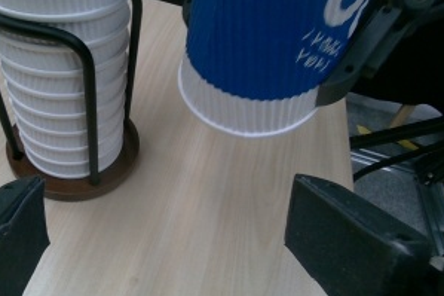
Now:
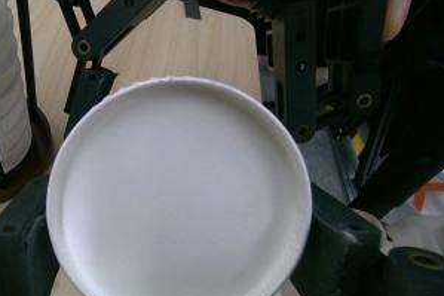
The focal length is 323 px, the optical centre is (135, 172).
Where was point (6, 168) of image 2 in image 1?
[100, 167]
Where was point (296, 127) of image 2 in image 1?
moved
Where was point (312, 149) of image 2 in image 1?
[393, 192]
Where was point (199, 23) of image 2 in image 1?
hidden
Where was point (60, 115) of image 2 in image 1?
[146, 126]
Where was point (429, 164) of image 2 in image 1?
out of view
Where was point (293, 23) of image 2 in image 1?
moved
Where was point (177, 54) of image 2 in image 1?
hidden
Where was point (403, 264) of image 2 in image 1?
on the gripper
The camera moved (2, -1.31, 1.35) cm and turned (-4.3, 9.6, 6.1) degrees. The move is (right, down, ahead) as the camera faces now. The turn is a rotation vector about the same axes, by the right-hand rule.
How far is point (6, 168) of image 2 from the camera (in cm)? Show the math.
Match in image 1: (100, 167)
Lens distortion: small
Without the rotation = (100, 167) rotated by (4.3, -9.6, -6.1) degrees = (42, 149)
Disparity in x = 42 - 6 = 36 px
Pixels from centre = 42 - 135 = -93 px
Depth = (focal length * move right - pixels from centre * move ahead) / disparity = (323 * 2 - (-93) * 1.35) / 36 = (646 - (-125.55)) / 36 = 771.55 / 36 = 21.4 cm
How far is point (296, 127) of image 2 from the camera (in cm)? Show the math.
Match in image 1: it moved, so can't triangulate
Estimated depth ~ 13.0 cm
